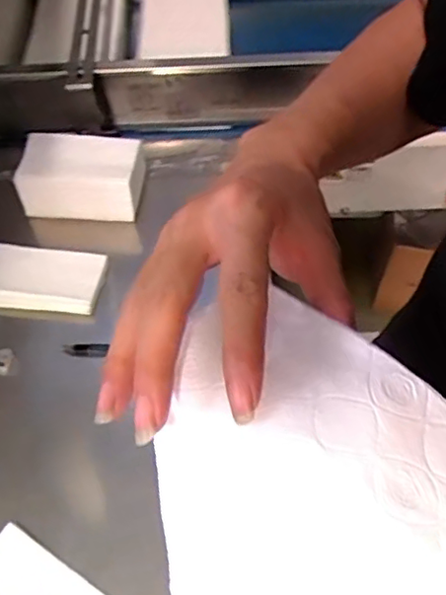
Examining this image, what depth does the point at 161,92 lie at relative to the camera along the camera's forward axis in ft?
3.401

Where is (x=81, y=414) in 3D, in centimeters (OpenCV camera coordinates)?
(-16.3, 13.5, 70.7)

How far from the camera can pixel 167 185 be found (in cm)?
92.5

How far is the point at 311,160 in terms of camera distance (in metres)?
0.334

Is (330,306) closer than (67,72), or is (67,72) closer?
(330,306)

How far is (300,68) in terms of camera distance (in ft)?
3.486

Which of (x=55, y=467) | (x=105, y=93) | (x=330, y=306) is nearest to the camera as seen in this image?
(x=330, y=306)

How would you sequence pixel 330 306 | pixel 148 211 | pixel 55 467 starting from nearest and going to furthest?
1. pixel 330 306
2. pixel 55 467
3. pixel 148 211

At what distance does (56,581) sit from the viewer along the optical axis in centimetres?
58.7

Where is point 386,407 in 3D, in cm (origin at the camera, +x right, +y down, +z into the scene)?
(6.3, 4.2, 24.0)

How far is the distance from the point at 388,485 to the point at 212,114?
0.966 metres

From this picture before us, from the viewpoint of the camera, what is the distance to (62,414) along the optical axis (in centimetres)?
70.5

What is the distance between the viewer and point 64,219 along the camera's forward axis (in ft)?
2.840

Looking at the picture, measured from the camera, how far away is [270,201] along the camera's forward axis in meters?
0.273

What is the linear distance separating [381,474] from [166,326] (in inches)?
3.80

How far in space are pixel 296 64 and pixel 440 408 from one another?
898mm

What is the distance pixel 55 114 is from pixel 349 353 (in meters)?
0.879

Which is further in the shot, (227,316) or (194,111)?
(194,111)

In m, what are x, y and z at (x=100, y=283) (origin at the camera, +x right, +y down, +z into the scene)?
(-0.153, -0.017, 0.771)

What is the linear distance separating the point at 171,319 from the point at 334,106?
0.197 m

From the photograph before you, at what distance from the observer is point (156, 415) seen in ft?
0.762

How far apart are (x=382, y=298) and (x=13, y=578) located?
4.511 ft

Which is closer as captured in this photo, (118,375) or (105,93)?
(118,375)
